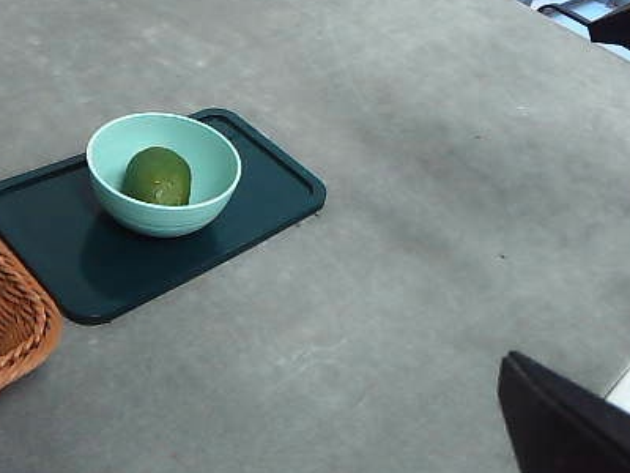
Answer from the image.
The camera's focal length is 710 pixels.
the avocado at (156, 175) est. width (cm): 5.2
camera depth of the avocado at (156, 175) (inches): 22.1
